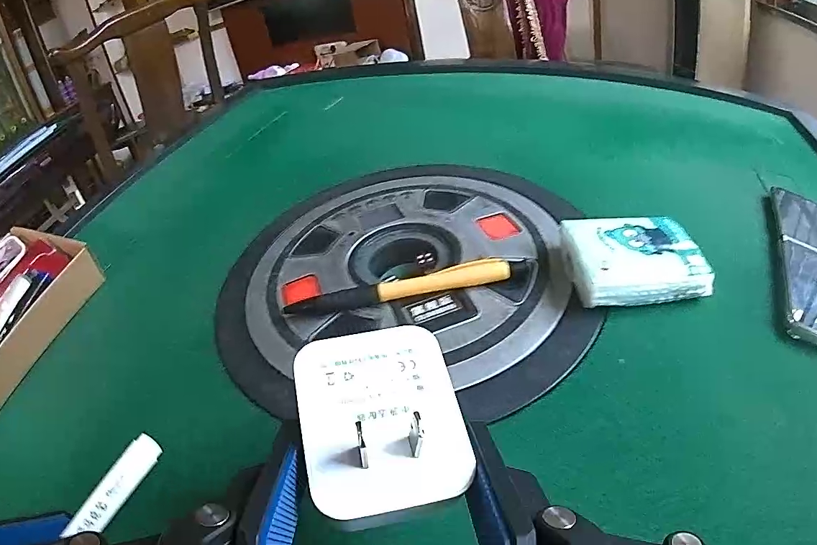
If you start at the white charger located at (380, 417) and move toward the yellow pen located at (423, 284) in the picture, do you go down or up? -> up
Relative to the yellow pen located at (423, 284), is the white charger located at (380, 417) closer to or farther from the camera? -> closer
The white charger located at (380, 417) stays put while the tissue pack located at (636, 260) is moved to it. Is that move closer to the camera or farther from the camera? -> closer
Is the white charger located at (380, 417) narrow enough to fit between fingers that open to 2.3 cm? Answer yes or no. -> no
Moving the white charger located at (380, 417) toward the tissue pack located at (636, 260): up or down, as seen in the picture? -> up
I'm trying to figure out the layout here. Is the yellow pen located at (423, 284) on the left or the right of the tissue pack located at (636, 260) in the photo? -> left
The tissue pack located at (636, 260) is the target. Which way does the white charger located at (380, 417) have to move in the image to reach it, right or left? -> right
